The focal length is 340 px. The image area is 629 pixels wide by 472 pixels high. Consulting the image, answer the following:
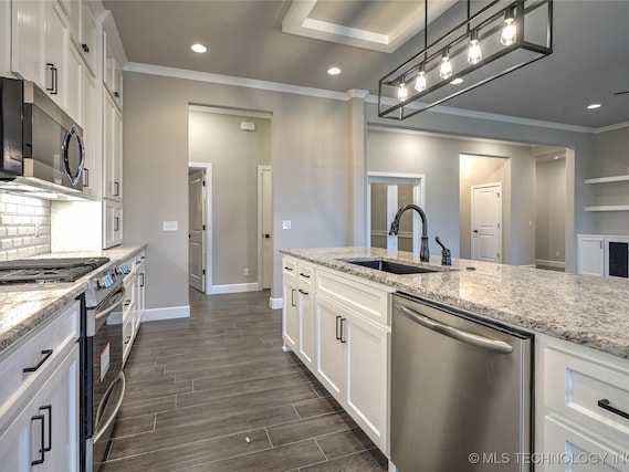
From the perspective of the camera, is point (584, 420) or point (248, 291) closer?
point (584, 420)

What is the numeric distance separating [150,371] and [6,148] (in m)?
1.81

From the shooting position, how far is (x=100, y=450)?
1487 millimetres

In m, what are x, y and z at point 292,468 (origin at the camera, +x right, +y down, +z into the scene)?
(-0.10, 1.08, 1.58)

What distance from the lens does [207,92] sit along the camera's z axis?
408 centimetres

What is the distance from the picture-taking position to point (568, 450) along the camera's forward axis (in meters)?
0.83

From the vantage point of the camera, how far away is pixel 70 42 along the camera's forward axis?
221cm

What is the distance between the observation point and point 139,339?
327cm

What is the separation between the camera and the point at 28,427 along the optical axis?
897 millimetres

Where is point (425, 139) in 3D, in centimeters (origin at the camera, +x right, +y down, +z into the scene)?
(213, -185, 652)

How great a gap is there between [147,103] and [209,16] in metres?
1.42

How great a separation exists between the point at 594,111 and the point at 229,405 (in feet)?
21.7

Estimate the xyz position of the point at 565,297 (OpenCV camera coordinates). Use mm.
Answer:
(820, 202, 1104)

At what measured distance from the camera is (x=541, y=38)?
324 centimetres

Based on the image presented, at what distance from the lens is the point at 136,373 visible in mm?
2557

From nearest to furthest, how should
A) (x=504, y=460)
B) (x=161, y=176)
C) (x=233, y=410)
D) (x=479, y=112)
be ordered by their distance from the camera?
(x=504, y=460)
(x=233, y=410)
(x=161, y=176)
(x=479, y=112)

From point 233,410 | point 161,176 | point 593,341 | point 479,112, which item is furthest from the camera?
point 479,112

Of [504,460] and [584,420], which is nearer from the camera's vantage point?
[584,420]

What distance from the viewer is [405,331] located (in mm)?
1361

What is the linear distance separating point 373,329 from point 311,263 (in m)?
0.87

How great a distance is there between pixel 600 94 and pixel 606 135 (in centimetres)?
218

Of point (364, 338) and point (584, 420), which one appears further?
point (364, 338)

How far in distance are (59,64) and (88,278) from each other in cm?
140
